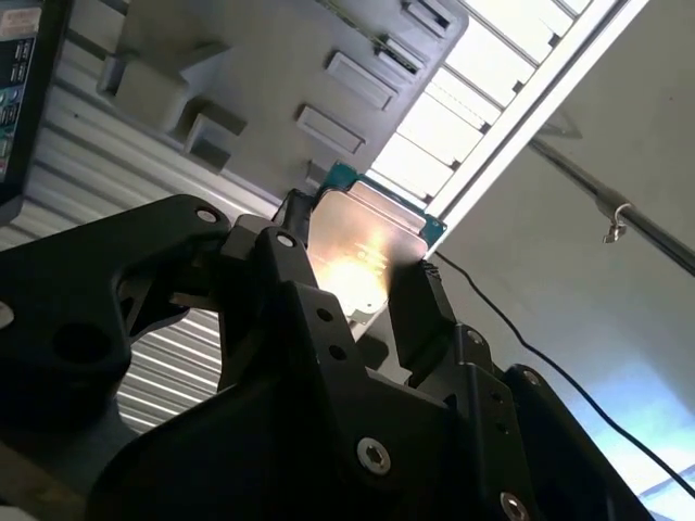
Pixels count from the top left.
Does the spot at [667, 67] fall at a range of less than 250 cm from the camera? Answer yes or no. Yes
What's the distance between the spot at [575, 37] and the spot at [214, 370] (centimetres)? 50 cm
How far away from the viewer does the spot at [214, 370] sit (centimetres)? 52 cm
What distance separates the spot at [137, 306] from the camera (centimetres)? 9 cm
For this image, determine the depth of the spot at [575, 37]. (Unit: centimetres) 33 cm
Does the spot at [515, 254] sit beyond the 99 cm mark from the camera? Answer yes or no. Yes
